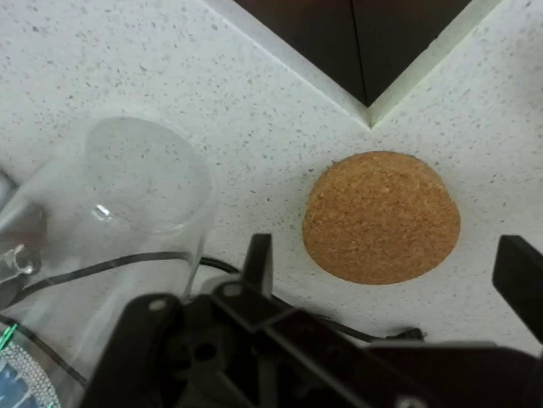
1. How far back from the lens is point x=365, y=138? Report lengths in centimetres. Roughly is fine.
Approximately 28 centimetres.
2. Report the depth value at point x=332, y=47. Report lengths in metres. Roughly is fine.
Approximately 0.42 metres.
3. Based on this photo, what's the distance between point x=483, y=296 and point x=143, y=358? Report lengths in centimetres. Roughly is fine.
Approximately 36 centimetres.
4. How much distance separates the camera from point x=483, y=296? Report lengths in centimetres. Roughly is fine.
Approximately 37 centimetres.
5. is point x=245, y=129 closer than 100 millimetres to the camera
No.
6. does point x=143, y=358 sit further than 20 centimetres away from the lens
No.
